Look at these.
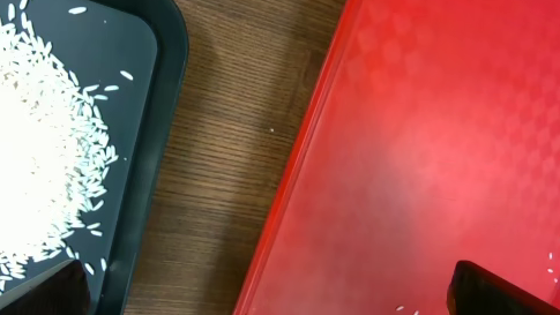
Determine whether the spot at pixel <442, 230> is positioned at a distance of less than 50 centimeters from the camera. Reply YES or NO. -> YES
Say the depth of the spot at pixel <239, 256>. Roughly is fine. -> approximately 22 centimeters
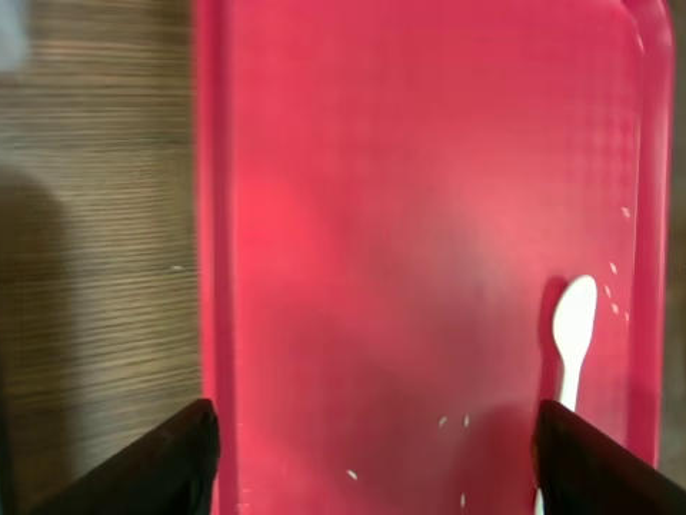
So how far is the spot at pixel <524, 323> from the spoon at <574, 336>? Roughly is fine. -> approximately 3 centimeters
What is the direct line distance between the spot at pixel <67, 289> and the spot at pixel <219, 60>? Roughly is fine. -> approximately 11 centimeters
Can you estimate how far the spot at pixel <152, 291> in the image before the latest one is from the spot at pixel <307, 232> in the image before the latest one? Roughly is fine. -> approximately 9 centimeters
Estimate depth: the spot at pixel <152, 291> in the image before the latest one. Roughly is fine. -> approximately 21 centimeters
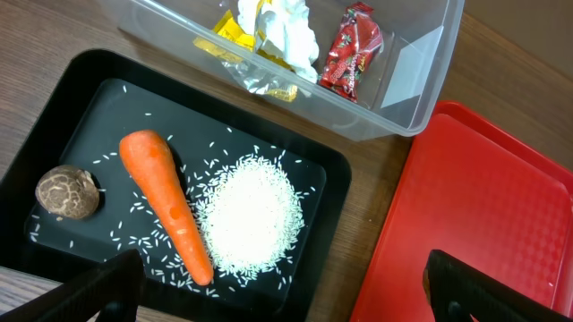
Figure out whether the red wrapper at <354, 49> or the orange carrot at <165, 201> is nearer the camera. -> the orange carrot
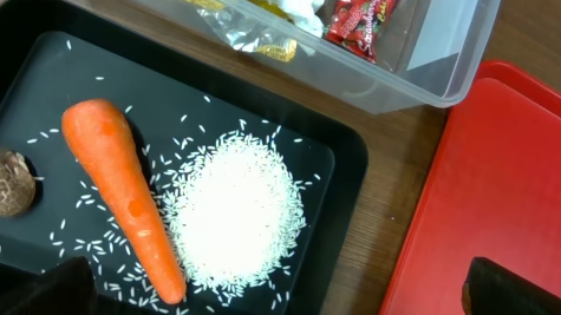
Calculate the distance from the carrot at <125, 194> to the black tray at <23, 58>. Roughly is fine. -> approximately 13 centimeters
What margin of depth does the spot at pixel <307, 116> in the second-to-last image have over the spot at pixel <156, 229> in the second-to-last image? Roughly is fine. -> approximately 4 centimeters
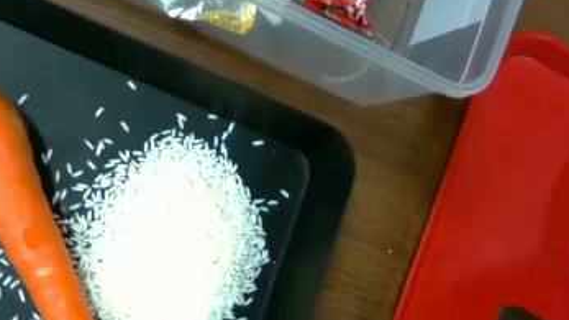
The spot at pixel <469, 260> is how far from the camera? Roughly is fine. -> approximately 36 centimeters
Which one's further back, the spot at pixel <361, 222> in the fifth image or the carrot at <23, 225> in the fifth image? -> the spot at pixel <361, 222> in the fifth image
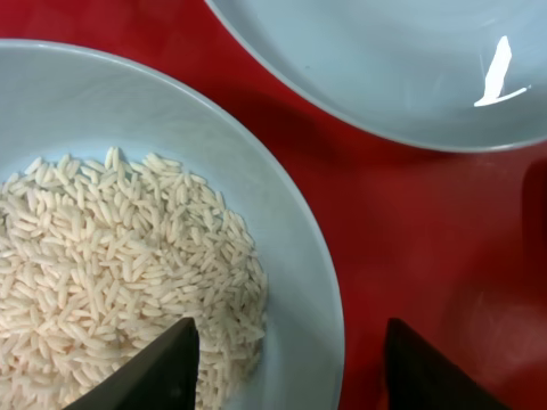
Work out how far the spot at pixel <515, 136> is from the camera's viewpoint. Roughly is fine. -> approximately 11 centimeters
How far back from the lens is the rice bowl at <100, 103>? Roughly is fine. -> approximately 9 centimeters
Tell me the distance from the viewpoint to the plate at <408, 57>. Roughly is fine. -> approximately 12 centimeters
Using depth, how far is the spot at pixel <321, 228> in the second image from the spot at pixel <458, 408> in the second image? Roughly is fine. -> approximately 13 centimeters
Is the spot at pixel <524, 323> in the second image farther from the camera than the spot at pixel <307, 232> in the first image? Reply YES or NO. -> YES
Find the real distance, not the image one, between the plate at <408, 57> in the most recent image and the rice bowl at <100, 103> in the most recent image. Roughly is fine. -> approximately 9 centimeters
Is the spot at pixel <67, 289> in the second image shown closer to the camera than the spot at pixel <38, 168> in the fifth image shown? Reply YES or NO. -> YES
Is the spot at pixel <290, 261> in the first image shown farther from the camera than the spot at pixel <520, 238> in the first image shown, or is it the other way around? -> the spot at pixel <520, 238> in the first image shown
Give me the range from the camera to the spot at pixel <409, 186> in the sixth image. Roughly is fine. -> approximately 13 centimeters
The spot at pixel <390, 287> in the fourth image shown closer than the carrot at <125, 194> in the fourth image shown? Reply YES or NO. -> NO
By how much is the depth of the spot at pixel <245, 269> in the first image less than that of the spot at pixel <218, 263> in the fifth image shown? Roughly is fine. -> 8 centimeters
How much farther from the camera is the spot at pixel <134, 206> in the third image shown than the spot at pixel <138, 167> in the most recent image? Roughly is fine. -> 16 centimeters
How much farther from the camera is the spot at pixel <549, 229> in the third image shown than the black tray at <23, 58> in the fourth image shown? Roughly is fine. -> 13 centimeters
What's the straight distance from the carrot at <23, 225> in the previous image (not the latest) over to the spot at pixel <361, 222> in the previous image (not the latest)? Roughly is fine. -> approximately 20 centimeters
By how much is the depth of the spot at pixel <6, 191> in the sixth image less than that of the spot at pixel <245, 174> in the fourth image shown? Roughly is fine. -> 20 centimeters
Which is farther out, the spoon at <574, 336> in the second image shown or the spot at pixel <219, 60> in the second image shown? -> the spoon at <574, 336> in the second image shown
